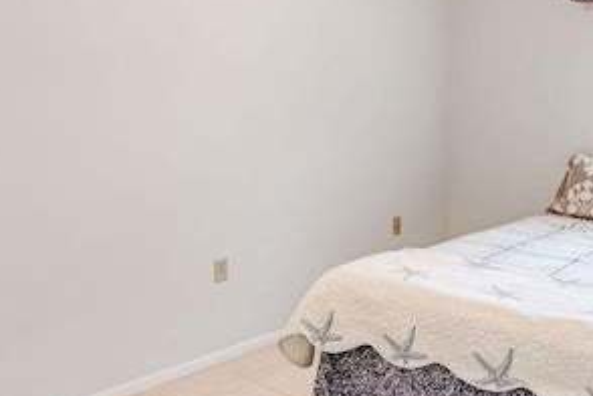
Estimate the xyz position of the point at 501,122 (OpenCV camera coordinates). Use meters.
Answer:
(1.37, -0.50, 4.06)

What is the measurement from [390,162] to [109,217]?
1.78 meters

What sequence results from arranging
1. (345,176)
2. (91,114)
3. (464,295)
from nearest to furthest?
(464,295), (91,114), (345,176)

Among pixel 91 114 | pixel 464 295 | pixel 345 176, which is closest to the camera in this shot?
pixel 464 295

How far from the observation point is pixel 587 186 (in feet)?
10.7

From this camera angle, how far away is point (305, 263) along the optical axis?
3.65 metres

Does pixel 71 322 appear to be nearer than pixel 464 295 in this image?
No

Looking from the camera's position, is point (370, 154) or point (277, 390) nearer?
point (277, 390)

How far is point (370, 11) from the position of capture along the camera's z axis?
12.4 ft

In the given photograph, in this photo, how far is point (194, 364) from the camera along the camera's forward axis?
3.23 meters

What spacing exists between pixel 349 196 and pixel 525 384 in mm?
2131

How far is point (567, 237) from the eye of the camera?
9.45 ft

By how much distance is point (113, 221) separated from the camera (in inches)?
115

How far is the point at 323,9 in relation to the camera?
11.6 feet

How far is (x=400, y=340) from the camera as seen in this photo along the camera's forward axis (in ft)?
6.92

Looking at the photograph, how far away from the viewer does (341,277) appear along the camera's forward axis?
235 cm

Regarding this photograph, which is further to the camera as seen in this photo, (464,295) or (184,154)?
(184,154)

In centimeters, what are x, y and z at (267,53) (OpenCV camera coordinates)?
(-14, -75, 333)

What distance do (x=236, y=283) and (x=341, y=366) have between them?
1.10 metres

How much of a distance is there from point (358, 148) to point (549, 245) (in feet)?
4.70

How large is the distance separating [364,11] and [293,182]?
1141mm

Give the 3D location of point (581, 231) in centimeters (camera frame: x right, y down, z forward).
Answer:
(143, 18, 300)

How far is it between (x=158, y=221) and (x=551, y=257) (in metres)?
1.74
